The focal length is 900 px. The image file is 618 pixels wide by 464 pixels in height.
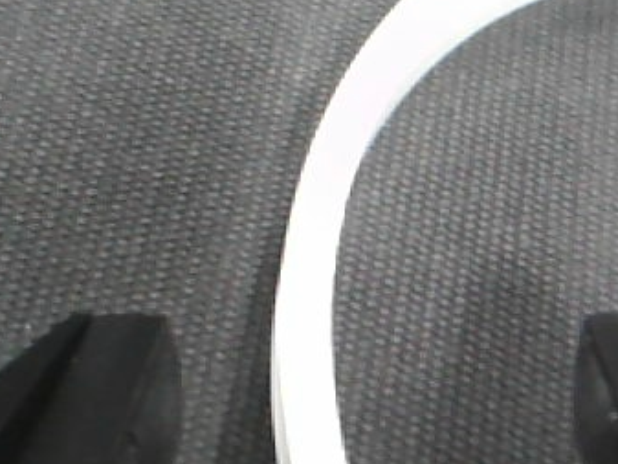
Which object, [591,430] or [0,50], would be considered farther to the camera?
[0,50]

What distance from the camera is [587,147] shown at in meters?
0.160

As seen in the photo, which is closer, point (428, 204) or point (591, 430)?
point (591, 430)

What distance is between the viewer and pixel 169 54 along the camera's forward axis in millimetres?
159

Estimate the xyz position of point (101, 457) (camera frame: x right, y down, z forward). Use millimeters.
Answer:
(-18, 19, 85)

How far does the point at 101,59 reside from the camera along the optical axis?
0.157 m

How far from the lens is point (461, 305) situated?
0.150 metres

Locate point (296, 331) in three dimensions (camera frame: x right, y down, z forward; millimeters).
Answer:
(-2, 13, 126)

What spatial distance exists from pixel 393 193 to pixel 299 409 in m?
0.045

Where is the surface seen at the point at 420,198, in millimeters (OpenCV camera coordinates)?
(19, -6, 154)

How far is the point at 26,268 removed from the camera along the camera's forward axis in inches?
5.82

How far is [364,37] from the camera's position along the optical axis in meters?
0.162

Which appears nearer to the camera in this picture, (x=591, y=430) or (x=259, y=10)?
(x=591, y=430)

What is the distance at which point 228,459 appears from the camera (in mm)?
144

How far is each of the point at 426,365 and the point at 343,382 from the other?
0.013m

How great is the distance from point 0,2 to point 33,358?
0.084 meters

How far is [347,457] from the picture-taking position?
0.144 metres

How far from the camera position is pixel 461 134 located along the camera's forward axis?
15.8cm

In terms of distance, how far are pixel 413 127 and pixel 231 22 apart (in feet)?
0.124
